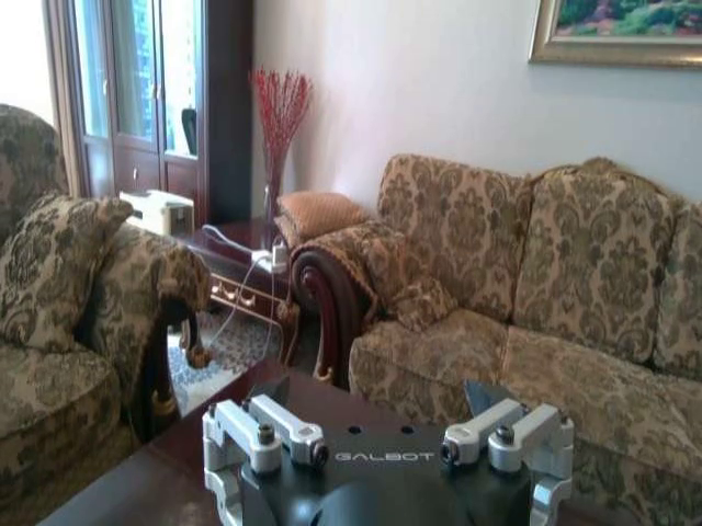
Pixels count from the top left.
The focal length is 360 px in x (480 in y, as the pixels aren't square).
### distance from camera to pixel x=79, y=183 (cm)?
Roughly 301.5 cm.

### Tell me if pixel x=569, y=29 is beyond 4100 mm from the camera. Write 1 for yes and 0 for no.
0

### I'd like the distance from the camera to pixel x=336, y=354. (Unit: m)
Roughly 1.480 m.

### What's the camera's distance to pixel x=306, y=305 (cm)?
Roughly 153.0 cm.

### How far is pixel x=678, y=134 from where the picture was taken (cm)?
Roughly 162.3 cm.

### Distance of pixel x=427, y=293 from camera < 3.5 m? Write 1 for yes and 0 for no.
1

